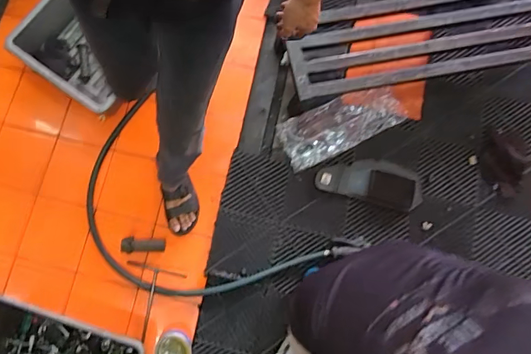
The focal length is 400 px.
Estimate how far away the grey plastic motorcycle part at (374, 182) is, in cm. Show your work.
Edges: (316, 172), (421, 199)
True size ~ 34.9 cm
Size in the image = sqrt((421 - 316)**2 + (199 - 172)**2) = 108 px
Distance from the camera = focal length * true size / size in the image = 400 * 34.9 / 108 = 129.3 cm
